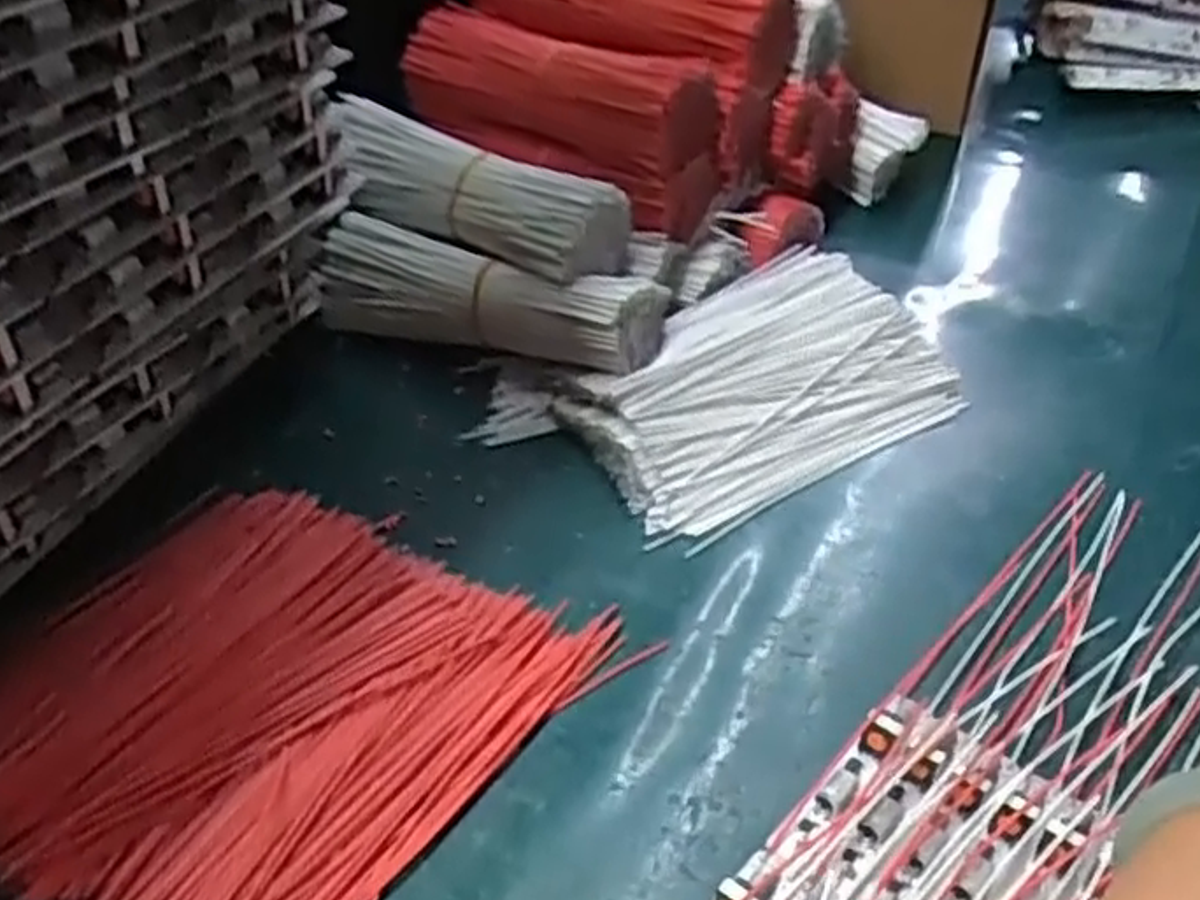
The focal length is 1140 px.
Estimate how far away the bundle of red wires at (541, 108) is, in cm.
49.1
